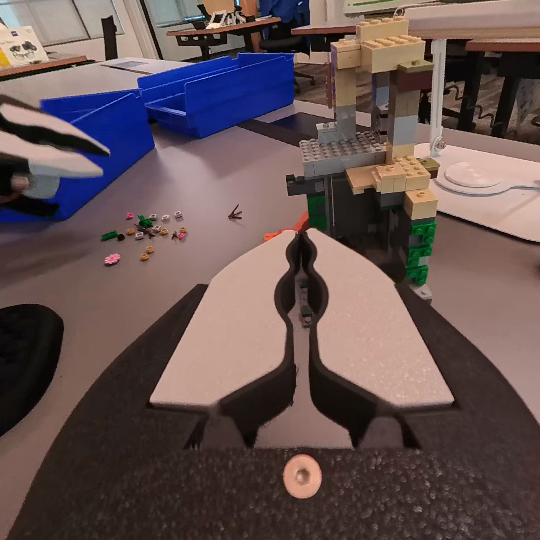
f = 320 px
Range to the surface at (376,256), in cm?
approximately 27.7 cm
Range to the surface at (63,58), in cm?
approximately 239.3 cm
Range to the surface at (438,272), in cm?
approximately 25.8 cm
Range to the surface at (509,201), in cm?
approximately 30.5 cm
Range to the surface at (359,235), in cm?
approximately 29.9 cm
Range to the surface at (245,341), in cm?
approximately 7.9 cm
